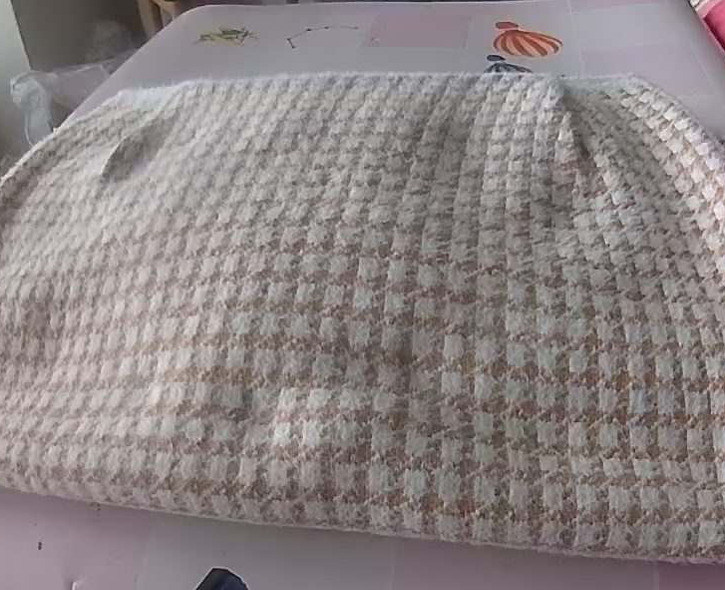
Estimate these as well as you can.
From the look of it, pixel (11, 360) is 281 mm from the camera.
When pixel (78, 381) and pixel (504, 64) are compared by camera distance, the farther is pixel (504, 64).
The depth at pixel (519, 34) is 549 mm.
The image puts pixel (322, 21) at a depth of 613 mm.
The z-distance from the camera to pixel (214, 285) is 252 mm.
